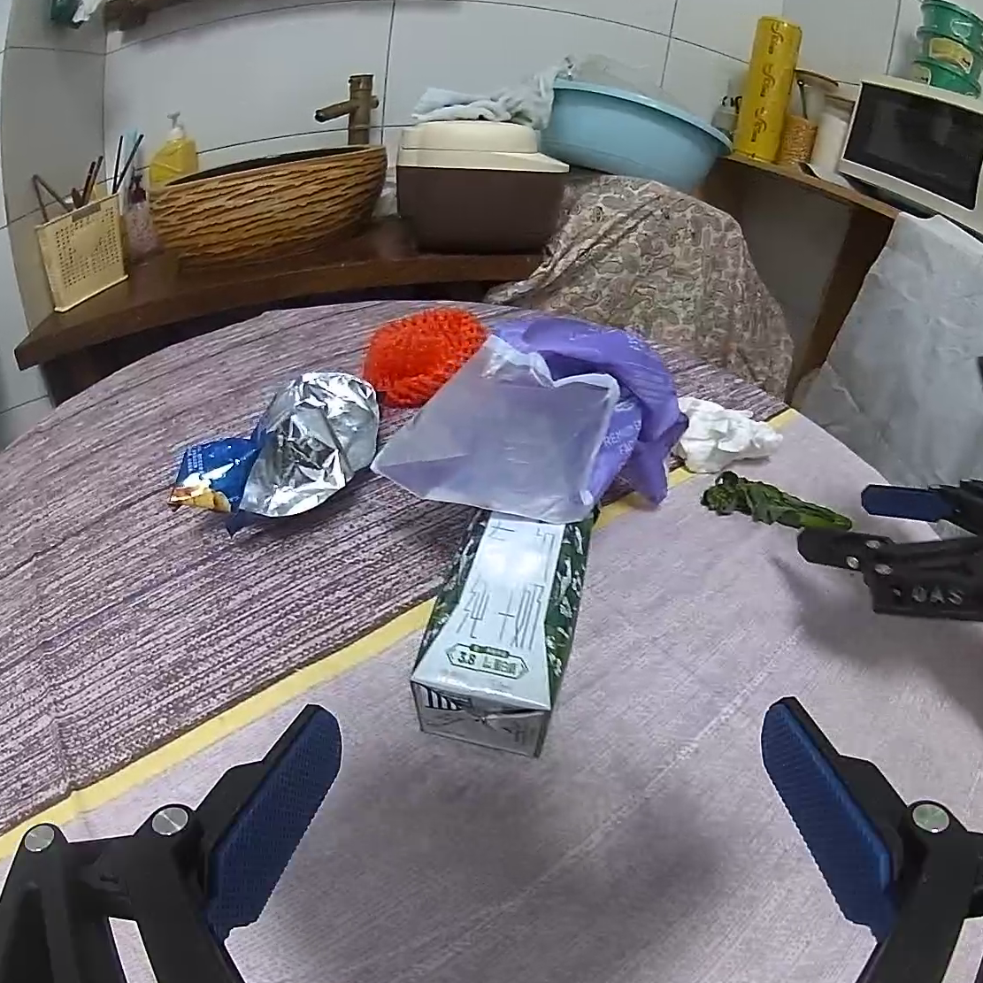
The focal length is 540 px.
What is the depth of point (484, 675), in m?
0.162
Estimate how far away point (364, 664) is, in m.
0.208
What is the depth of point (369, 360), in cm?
32.6
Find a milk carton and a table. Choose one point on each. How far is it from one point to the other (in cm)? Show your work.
Milk carton: at (502, 619), depth ≈ 17.4 cm
Table: at (639, 934), depth ≈ 14.7 cm
Offset in the image plane ≈ 11.5 cm
Depth offset = 17.4 − 14.7 = 2.7 cm
Total distance = √(offset in the image plane² + depth offset²) = √(11.5² + 2.7²) = 11.8 cm
